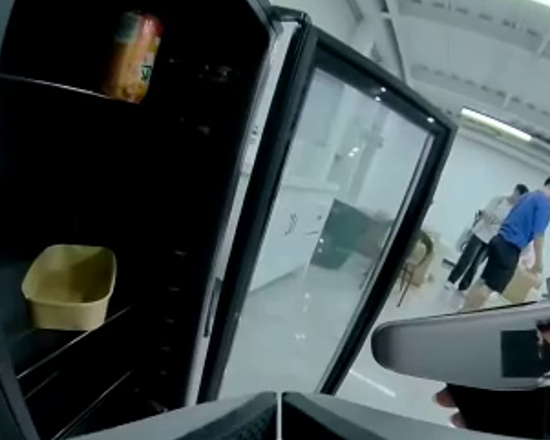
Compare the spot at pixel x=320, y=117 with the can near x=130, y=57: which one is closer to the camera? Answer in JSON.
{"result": "can near x=130, y=57"}
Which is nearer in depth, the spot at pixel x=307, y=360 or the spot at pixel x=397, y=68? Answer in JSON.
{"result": "spot at pixel x=307, y=360"}
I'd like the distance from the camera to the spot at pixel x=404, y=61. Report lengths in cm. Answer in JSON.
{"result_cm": 349.5}
